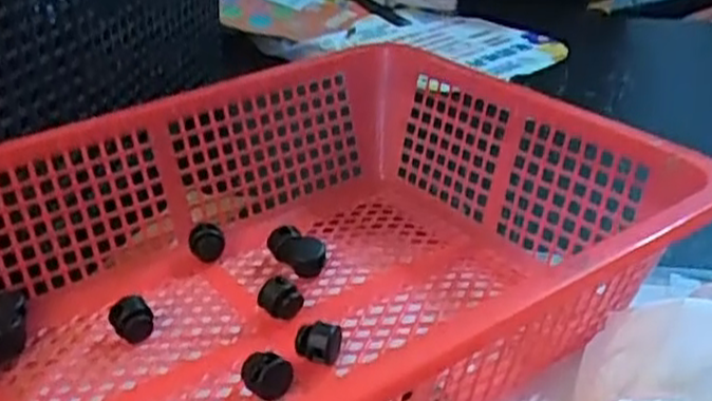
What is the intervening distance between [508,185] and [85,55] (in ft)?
0.724

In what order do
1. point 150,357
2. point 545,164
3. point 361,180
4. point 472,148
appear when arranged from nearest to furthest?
point 150,357 → point 545,164 → point 472,148 → point 361,180

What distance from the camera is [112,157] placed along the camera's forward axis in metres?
0.368

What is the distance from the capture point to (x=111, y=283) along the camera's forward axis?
37.0 centimetres

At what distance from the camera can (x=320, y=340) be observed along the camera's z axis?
31.0cm

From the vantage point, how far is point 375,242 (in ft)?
1.307

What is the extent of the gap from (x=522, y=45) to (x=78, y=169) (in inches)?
17.21

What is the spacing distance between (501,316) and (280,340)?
0.420 feet

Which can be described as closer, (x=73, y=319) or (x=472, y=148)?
(x=73, y=319)

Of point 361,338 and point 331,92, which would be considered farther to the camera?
point 331,92

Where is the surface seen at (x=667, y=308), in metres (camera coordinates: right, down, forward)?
(0.097, 0.034, 0.249)

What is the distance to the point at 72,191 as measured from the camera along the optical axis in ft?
1.179

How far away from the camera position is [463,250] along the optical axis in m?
0.391

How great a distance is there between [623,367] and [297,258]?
0.542ft

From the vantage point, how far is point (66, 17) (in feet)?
1.224

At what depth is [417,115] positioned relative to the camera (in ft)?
1.414

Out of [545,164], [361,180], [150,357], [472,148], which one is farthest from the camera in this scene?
[361,180]

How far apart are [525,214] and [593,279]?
129mm

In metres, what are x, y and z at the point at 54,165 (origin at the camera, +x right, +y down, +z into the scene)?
(-0.135, -0.016, 0.353)

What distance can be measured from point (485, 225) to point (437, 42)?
34.6 centimetres

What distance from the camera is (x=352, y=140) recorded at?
44.3cm

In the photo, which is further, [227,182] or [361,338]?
[227,182]

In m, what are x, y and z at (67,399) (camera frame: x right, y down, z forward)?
(-0.114, 0.078, 0.310)
